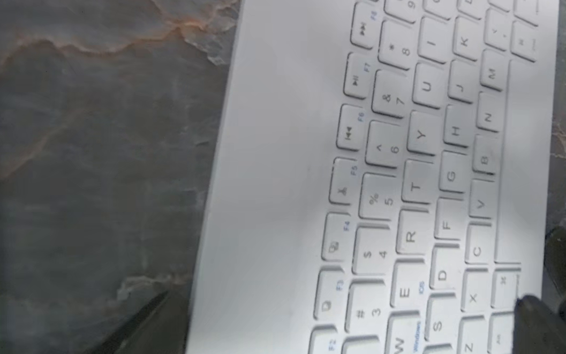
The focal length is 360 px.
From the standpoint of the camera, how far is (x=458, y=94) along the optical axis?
0.124 meters

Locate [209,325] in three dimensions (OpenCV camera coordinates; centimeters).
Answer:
(-1.9, 3.8, 11.5)

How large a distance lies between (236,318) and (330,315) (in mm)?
30

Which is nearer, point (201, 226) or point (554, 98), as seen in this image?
point (201, 226)

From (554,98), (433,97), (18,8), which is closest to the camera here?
(18,8)

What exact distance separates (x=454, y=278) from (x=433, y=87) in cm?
6.8

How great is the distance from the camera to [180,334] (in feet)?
0.379

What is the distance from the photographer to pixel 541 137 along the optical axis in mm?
137

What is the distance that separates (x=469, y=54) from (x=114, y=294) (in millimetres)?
139

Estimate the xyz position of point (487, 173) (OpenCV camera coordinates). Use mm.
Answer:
(80, -1, 131)

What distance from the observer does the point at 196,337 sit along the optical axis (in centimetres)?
11.4

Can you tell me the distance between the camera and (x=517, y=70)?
0.428ft

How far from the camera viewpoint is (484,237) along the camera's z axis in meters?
0.135

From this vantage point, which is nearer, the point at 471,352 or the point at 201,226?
the point at 201,226

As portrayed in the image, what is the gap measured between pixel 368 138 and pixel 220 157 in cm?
4.8

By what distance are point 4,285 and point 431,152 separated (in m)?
0.130

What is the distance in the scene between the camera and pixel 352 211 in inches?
4.75

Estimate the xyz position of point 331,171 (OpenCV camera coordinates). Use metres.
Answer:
(0.016, -0.002, 0.117)

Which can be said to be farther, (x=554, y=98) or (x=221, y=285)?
(x=554, y=98)

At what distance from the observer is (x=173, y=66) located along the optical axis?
108mm

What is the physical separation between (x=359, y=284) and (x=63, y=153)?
94mm

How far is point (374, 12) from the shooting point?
0.371 ft

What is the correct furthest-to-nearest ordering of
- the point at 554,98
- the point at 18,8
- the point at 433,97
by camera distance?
the point at 554,98, the point at 433,97, the point at 18,8
